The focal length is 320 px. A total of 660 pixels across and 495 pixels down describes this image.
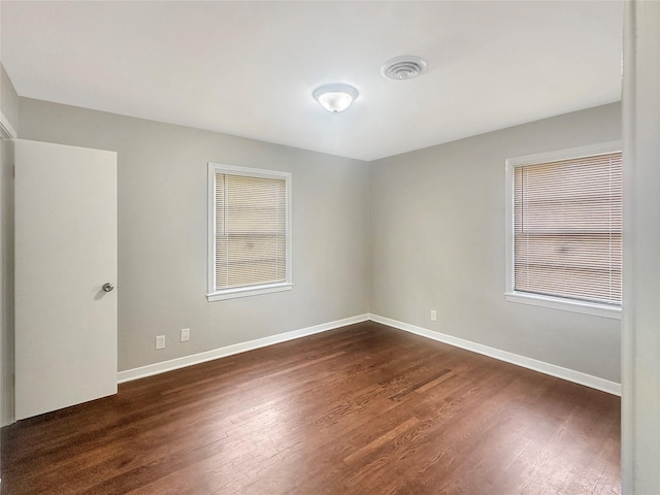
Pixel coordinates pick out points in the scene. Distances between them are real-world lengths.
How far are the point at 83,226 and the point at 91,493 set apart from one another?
1869mm

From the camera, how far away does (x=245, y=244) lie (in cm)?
392

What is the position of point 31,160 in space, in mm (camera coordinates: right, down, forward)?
(-2230, -651, 2402)

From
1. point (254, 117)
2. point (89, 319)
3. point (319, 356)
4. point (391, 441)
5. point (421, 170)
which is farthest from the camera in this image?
point (421, 170)

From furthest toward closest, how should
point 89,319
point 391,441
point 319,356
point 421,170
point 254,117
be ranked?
point 421,170 > point 319,356 > point 254,117 > point 89,319 > point 391,441

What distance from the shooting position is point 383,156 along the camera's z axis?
473 centimetres

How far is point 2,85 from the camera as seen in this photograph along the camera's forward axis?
7.08 ft

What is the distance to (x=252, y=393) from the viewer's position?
285cm

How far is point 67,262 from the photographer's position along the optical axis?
254cm

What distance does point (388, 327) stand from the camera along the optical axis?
4754 mm

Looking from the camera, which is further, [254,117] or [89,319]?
[254,117]

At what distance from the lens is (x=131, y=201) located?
3094 millimetres

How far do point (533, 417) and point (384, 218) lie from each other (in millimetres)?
3051

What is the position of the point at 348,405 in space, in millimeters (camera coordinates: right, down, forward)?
(148, 1297, 2637)

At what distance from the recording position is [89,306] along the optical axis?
2.64m

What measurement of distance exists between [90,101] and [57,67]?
56 centimetres

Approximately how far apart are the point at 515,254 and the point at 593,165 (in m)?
1.07

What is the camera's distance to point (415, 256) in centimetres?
446

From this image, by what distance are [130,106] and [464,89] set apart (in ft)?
9.34

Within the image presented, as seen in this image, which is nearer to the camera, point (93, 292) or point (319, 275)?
point (93, 292)

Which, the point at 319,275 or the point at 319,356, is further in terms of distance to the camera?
the point at 319,275

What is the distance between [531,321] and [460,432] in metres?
1.69

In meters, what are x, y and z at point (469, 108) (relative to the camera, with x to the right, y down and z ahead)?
(1.27, -1.26, 2.92)
